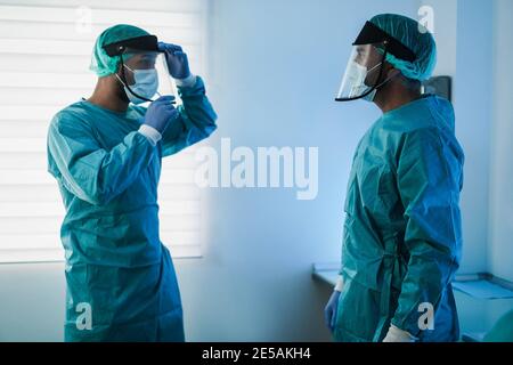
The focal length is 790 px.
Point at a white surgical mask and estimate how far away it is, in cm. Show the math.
Pixel: (141, 84)
Edge pixels: (130, 100), (154, 69)
Apparent size = sqrt((154 - 130)^2 + (100 - 69)^2) = 39 px
Actual size ≈ 12.8 cm
Depth = focal length * actual size / apparent size = 790 * 12.8 / 39 = 259.3 cm
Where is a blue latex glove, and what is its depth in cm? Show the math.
Pixel: (332, 310)
Edge pixels: (330, 330), (335, 290)
Apparent size = sqrt((335 - 330)^2 + (330 - 290)^2) = 40 px
Actual size ≈ 12.7 cm
Depth = focal length * actual size / apparent size = 790 * 12.7 / 40 = 250.8 cm
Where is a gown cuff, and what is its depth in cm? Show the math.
Pixel: (398, 335)
Edge pixels: (387, 333), (415, 338)
Apparent size = sqrt((415 - 387)^2 + (338 - 333)^2) = 28 px
Actual size ≈ 7.9 cm
Depth = focal length * actual size / apparent size = 790 * 7.9 / 28 = 222.9 cm
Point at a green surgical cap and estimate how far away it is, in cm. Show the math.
Pixel: (410, 41)
Edge pixels: (388, 14), (430, 76)
Apparent size = sqrt((430 - 388)^2 + (76 - 14)^2) = 75 px
Actual size ≈ 22.3 cm
Depth = focal length * actual size / apparent size = 790 * 22.3 / 75 = 234.9 cm
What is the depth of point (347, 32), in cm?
313.2
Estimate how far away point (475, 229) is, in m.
3.11
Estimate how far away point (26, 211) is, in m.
3.03
